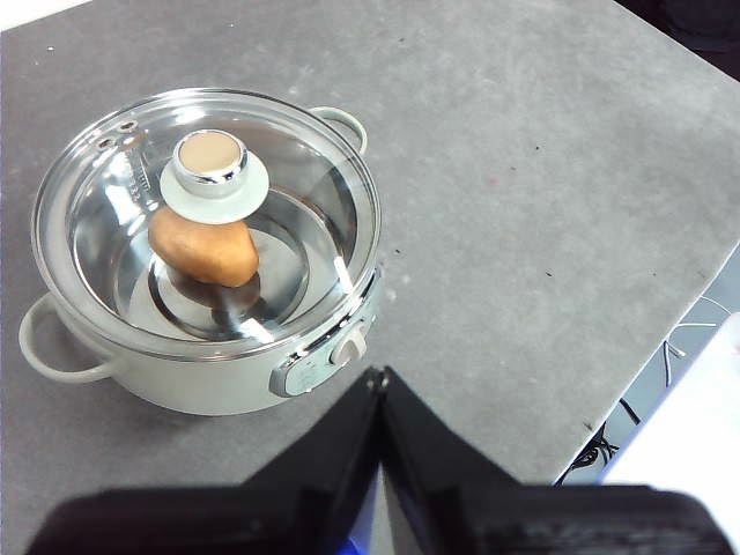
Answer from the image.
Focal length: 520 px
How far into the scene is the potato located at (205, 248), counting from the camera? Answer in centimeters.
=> 40 cm
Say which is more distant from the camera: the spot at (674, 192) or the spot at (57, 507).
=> the spot at (674, 192)
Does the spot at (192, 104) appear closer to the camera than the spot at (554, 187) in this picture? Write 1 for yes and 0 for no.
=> 1
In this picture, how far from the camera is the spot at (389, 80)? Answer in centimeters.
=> 68 cm
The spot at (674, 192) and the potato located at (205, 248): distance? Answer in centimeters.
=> 56 cm
